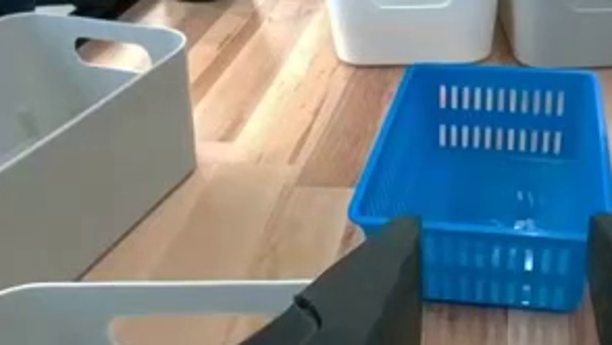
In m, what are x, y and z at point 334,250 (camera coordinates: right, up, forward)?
(0.016, -0.039, 0.346)

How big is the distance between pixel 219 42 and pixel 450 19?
203 millimetres

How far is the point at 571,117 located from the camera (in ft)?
1.219

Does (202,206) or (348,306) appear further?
(202,206)

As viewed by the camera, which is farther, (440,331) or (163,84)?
(163,84)

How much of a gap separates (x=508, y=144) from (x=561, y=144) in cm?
3.2

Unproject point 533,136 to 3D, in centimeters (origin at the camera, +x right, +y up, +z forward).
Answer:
(13.6, 2.1, 38.8)

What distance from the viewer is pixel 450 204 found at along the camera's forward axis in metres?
0.360

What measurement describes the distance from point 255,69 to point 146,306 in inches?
12.49

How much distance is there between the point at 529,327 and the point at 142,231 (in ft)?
0.678

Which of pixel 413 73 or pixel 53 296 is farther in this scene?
pixel 413 73

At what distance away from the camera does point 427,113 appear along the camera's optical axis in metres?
0.399

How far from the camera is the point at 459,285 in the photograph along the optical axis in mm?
297

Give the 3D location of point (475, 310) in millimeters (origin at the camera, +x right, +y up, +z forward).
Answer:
(76, -63, 299)

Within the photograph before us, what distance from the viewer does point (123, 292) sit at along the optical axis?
0.236 meters

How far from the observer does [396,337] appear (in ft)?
0.252

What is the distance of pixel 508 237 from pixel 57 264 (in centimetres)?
21.2

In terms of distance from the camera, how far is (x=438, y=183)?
1.238 ft

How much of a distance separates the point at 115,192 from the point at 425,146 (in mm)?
170

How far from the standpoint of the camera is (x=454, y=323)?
29.5 centimetres

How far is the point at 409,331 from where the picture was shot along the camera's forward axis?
0.084 meters

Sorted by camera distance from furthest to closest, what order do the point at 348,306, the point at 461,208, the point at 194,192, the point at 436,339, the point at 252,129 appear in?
the point at 252,129
the point at 194,192
the point at 461,208
the point at 436,339
the point at 348,306

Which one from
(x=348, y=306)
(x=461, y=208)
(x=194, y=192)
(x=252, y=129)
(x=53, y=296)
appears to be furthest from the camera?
(x=252, y=129)
